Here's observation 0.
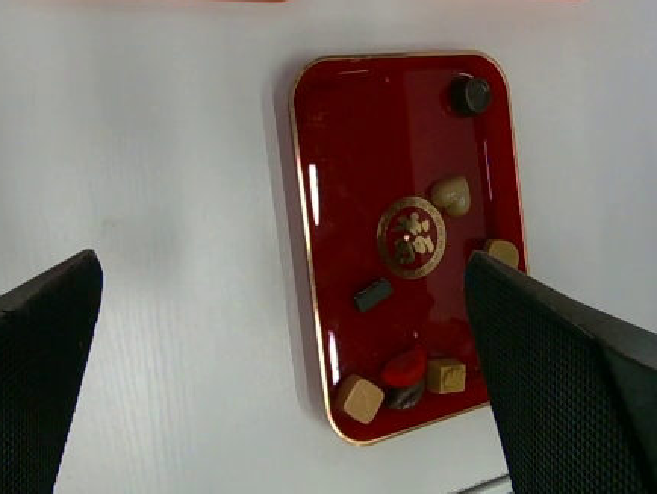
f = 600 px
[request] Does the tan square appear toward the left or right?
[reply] Right
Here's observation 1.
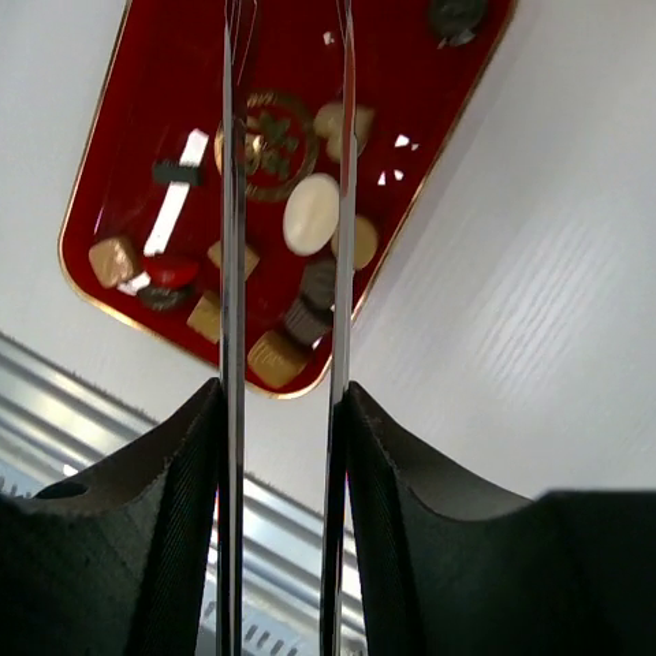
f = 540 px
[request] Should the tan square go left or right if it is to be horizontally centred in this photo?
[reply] Right
